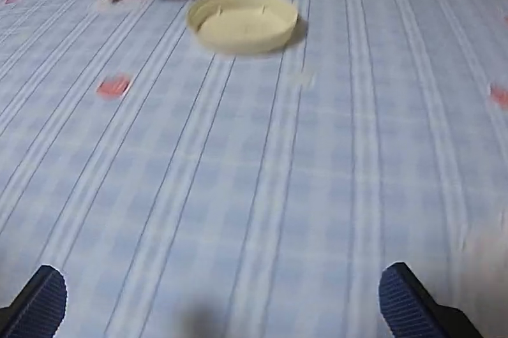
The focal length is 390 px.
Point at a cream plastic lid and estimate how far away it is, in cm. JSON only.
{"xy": [242, 21], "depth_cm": 31.6}
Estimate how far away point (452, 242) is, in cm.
17.5
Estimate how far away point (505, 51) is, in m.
0.288
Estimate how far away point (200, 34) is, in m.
0.307
